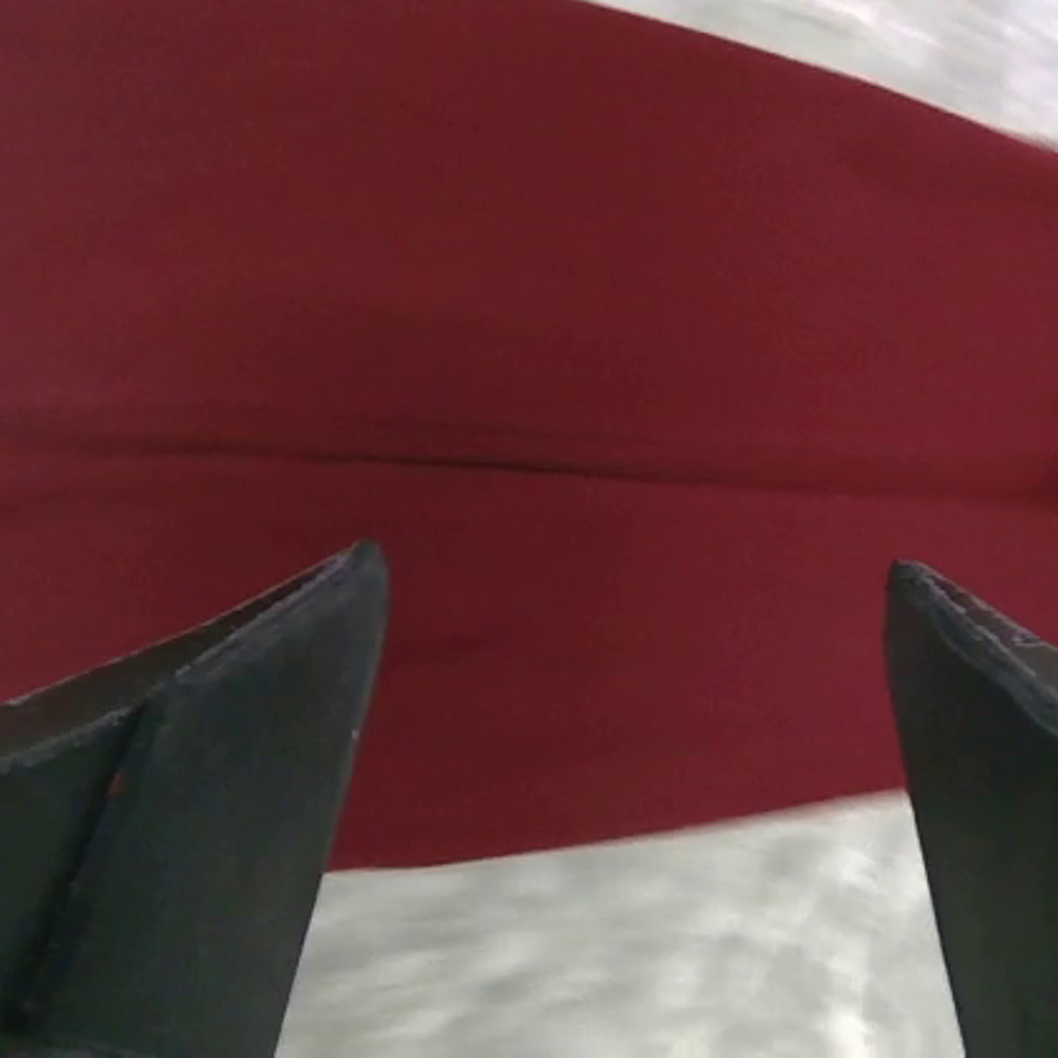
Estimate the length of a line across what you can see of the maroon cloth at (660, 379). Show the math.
Actual size ≈ 24.1 cm
Opposite edges: (545, 846), (742, 48)
Size in the image = √((742 - 545)² + (846 - 48)²) = 822 px
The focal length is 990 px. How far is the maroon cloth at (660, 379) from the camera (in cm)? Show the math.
Distance = focal length × actual size / size in the image = 990 × 24.1 / 822 = 29.0 cm
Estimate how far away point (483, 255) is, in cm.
25.3
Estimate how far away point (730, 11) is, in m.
0.279
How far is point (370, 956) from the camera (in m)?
0.278
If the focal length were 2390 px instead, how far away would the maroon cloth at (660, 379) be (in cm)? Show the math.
Distance = focal length × actual size / size in the image = 2390 × 24.1 / 822 = 70.1 cm
